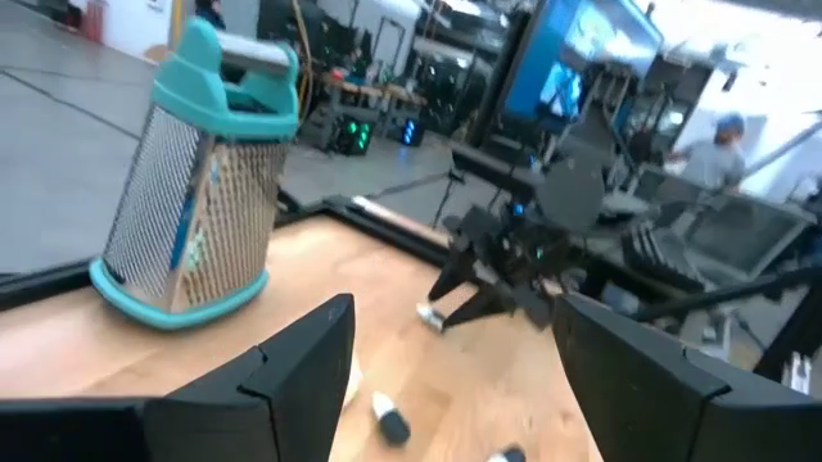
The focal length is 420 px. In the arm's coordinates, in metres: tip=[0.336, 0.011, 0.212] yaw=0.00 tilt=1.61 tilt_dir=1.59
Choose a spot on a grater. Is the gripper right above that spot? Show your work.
Grater: at (199, 180)
Going straight down, the gripper lands: below the picture
Error right in the picture ~ -0.169 m
Error up in the picture ~ 0.223 m
Picture right, in the arm's axes = (cos(yaw), sin(yaw)) = (cos(0.00), sin(0.00)) = (1.000, 0.000)
Picture up, in the arm's axes = (-sin(yaw), cos(yaw)) = (0.000, 1.000)
Move = error right * picture right + error up * picture up = -0.169 * (1.000, 0.000) + 0.223 * (0.000, 1.000) = (-0.169, 0.223) m
Target = tip + move = (0.336, 0.011) + (-0.169, 0.223) = (0.167, 0.234) m
Length of the move = sqrt((-0.169)**2 + 0.223**2) = 0.280 m
Lined up (within 0.02 m)? 0.280 >= 0.02, so no
